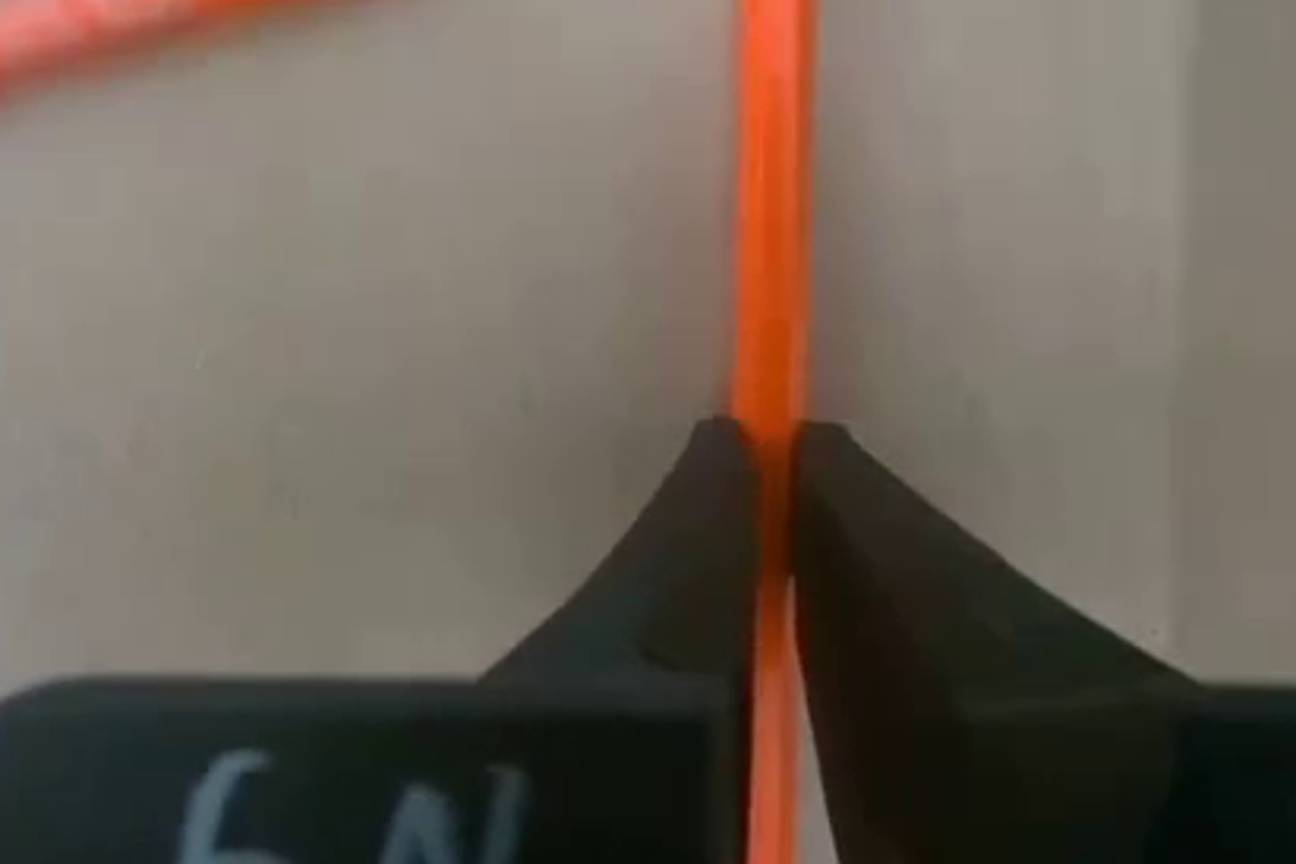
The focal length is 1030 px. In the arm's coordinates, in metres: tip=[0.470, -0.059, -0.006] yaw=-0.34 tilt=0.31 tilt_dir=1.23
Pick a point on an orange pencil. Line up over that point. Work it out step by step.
Orange pencil: at (764, 80)
Spot straight below the gripper: (762, 505)
Gap right in the picture: about 0.000 m
Gap up in the picture: about 0.043 m
Picture right, in the arm's axes = (cos(yaw), sin(yaw)) = (cos(-0.34), sin(-0.34)) = (0.943, -0.333)
Picture up, in the arm's axes = (-sin(yaw), cos(yaw)) = (0.333, 0.943)
Move = gap right * picture right + gap up * picture up = 0.000 * (0.943, -0.333) + 0.043 * (0.333, 0.943) = (0.014, 0.041) m
Target = tip + move = (0.470, -0.059) + (0.014, 0.041) = (0.484, -0.018) m
Length of the move = sqrt(0.014^2 + 0.041^2) = 0.043 m
Lined up before moving (within 0.02 m)? 0.043 >= 0.02, so no
